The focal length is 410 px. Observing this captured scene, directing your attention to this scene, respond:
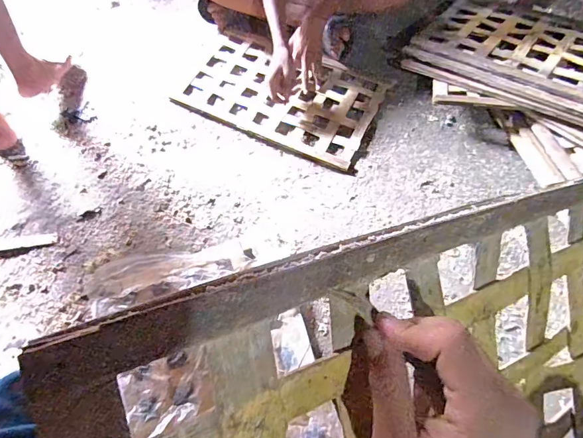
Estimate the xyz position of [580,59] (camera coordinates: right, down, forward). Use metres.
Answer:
(0.707, -0.392, 1.020)

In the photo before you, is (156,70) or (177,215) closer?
(177,215)

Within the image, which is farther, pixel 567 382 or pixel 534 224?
pixel 567 382

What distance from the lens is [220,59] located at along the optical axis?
3.837ft

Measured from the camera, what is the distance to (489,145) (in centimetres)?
103.9

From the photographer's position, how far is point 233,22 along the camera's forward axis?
1.203 metres

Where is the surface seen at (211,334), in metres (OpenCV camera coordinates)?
(-0.038, 0.054, 0.191)

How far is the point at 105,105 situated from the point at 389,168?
2.524 feet

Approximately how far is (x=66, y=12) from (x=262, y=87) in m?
0.632

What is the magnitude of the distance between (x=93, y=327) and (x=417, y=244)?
19.1 cm

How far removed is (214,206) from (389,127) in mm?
489

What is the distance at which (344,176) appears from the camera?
99.6cm

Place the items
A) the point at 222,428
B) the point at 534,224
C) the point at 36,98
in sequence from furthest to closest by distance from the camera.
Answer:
1. the point at 36,98
2. the point at 534,224
3. the point at 222,428

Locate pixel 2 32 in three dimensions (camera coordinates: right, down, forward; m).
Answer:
(-0.676, -0.437, 0.930)

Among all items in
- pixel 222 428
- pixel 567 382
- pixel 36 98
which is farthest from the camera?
pixel 36 98

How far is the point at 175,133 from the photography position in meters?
1.048

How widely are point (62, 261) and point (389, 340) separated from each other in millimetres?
868

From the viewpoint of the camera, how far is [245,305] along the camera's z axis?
19.8 centimetres

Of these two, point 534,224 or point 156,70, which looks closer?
point 534,224

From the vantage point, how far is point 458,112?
1.067m

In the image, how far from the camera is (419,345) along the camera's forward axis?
0.212 meters

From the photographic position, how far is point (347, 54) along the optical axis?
1.119m

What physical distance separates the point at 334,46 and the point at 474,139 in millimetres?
441
